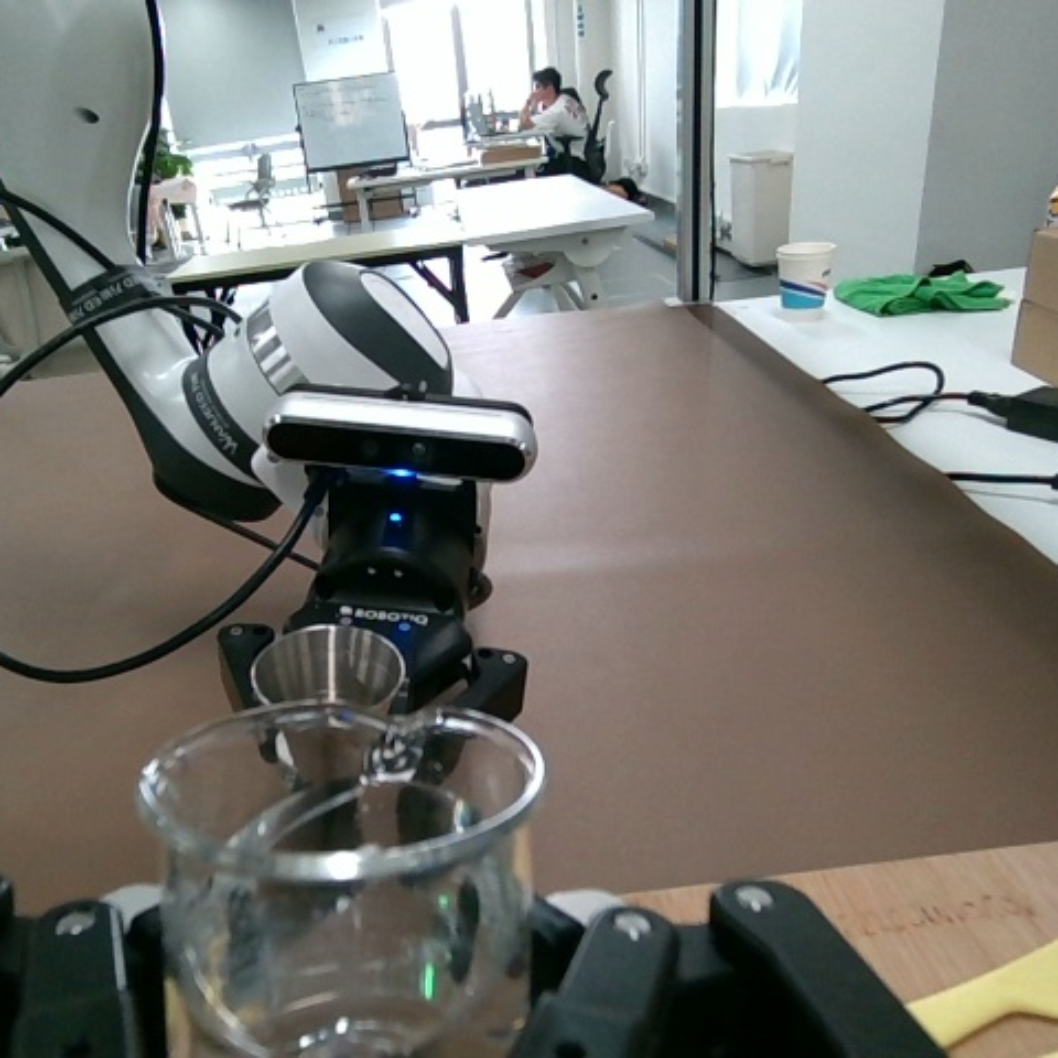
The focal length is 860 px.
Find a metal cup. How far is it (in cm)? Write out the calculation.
Location: (349, 666)
Edge pixels: (254, 662), (404, 671)
Span in pixels = √((404 - 254)² + (671 - 662)²) = 150 px
Actual span ≈ 4.4 cm
Distance = focal length · actual span / span in pixels = 860 · 4.4 / 150 = 25.2 cm
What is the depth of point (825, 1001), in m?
0.089
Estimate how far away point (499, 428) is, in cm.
29.1
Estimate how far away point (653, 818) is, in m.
0.385
